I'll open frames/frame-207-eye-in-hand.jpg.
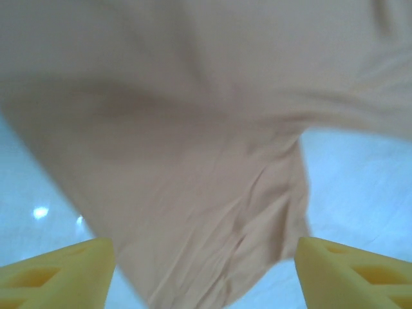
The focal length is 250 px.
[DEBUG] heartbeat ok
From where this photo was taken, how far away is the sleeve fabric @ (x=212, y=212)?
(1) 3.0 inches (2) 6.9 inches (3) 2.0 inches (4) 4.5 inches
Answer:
2
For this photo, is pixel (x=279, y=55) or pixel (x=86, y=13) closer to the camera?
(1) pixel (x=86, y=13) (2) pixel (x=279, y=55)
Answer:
1
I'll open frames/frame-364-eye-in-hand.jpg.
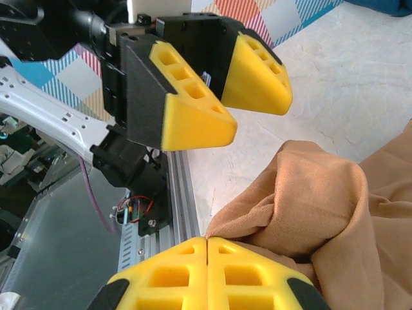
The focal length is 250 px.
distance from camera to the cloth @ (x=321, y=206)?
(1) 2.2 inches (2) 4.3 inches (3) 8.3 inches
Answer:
2
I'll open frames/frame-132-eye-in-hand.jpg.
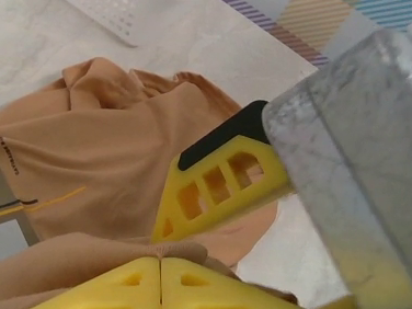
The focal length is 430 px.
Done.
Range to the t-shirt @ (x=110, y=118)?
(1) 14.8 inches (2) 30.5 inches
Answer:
1
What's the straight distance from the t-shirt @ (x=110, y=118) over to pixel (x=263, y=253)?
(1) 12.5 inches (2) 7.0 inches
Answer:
2
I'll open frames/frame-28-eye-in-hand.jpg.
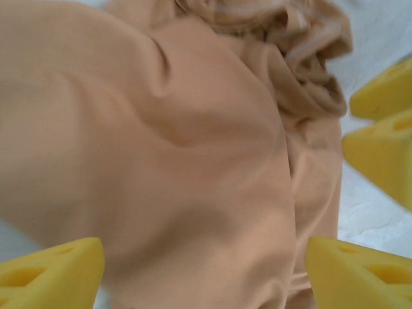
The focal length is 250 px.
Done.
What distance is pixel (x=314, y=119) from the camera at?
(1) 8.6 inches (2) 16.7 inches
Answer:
1
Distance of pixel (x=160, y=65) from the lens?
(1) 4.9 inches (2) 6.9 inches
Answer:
2
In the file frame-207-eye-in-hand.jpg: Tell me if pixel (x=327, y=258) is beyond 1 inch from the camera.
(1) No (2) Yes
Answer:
2
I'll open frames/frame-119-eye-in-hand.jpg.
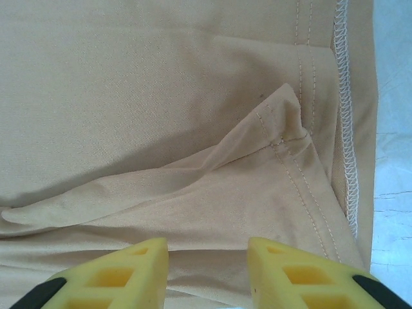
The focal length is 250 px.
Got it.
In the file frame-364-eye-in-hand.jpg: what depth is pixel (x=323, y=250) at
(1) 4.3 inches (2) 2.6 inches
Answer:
1
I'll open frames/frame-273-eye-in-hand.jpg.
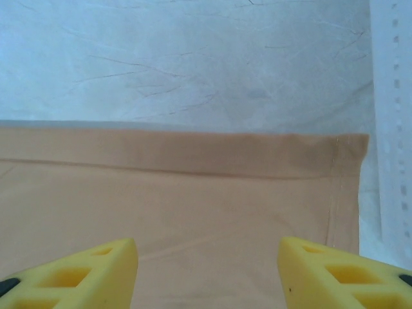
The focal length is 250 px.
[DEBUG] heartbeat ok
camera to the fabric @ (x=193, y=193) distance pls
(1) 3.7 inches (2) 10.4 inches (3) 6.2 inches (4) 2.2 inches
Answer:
3
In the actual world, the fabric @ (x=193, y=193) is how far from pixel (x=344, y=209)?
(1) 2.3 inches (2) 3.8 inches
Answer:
2
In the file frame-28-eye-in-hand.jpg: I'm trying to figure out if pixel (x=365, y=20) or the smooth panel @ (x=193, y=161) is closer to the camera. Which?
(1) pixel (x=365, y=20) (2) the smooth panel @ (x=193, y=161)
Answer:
2
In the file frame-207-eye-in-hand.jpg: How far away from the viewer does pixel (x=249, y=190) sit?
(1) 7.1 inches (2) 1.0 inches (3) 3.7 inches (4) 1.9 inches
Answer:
1
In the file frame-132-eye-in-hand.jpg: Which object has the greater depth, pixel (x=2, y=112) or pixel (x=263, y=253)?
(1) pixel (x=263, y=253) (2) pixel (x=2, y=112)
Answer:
1
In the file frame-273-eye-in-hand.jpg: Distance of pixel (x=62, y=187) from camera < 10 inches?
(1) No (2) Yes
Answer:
2
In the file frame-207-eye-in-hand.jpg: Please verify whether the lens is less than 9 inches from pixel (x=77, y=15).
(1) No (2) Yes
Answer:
2
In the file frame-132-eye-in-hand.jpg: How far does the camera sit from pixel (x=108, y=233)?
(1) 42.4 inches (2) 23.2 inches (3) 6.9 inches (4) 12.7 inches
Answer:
4
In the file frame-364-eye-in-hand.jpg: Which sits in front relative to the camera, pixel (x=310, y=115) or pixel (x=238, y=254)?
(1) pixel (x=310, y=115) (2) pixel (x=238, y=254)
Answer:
2
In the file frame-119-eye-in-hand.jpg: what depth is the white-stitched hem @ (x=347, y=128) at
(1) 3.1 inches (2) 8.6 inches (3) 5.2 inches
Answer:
3
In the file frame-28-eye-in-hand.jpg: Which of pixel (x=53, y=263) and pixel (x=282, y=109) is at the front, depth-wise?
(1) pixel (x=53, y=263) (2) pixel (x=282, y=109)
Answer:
1
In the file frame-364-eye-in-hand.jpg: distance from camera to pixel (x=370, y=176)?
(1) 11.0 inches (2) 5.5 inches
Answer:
1
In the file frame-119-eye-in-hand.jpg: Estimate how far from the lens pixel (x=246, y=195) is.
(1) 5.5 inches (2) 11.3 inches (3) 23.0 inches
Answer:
1
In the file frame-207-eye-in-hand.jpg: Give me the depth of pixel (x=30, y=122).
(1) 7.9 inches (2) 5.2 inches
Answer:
2
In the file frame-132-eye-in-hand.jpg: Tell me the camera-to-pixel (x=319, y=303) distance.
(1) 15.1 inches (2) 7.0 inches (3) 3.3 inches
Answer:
1
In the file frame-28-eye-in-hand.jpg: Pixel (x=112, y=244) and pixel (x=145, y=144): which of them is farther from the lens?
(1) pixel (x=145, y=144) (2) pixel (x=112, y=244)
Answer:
1
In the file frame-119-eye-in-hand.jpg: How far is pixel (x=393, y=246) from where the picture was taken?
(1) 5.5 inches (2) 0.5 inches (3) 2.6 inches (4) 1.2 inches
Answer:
1
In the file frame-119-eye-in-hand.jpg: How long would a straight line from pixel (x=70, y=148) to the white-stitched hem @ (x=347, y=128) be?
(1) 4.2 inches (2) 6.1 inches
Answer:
2
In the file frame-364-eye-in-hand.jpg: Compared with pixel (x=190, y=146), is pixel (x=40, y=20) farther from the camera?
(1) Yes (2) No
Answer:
1
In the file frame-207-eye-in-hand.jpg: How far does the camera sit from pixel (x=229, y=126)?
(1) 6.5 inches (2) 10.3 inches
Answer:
1
